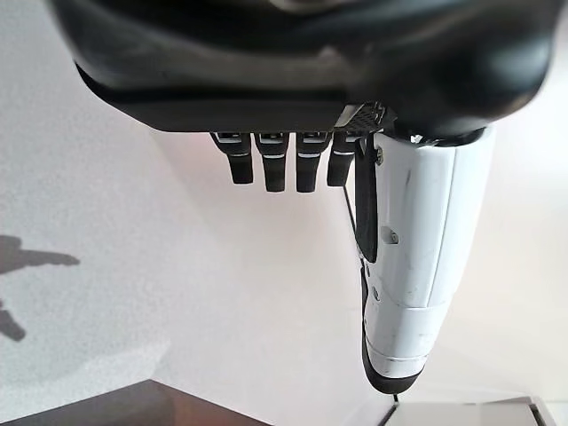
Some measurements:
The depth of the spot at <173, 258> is 26.4 inches.
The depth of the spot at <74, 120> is 21.7 inches.
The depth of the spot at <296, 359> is 39.8 inches.
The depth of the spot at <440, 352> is 63.9 inches.
